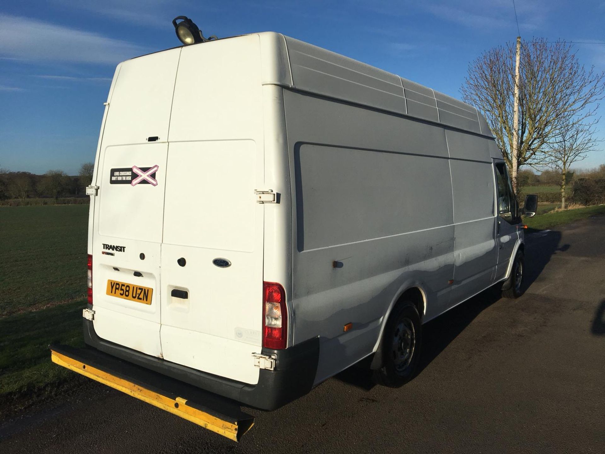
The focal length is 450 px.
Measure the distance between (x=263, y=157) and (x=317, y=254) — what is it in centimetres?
73

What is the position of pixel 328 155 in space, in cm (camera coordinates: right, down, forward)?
(18, -50, 315)

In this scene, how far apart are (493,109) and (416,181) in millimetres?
20668

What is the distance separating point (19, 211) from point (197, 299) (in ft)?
185

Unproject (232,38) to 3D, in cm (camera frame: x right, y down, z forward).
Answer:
(-47, -127, 303)

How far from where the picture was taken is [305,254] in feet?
9.51

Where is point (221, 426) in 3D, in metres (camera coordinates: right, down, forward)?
(-0.47, 1.16, 2.61)

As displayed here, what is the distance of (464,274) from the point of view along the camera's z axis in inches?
206

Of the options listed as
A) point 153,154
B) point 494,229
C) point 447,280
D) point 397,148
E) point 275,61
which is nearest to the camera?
point 275,61

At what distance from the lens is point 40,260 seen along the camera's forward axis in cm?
1731

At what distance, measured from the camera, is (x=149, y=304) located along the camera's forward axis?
3.35 m

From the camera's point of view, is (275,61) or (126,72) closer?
(275,61)

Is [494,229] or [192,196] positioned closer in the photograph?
[192,196]

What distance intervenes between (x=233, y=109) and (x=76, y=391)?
290cm

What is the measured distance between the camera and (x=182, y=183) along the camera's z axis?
315 cm

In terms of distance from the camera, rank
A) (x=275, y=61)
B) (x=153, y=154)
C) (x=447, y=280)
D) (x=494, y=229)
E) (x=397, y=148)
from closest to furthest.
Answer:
(x=275, y=61) → (x=153, y=154) → (x=397, y=148) → (x=447, y=280) → (x=494, y=229)

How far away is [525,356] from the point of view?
192 inches

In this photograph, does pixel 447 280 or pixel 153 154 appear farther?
pixel 447 280

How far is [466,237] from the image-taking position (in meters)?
5.24

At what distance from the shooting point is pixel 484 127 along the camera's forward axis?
19.9 feet

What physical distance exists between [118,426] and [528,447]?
300 centimetres

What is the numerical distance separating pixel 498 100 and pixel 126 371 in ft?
75.1

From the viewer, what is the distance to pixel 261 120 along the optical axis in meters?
2.80
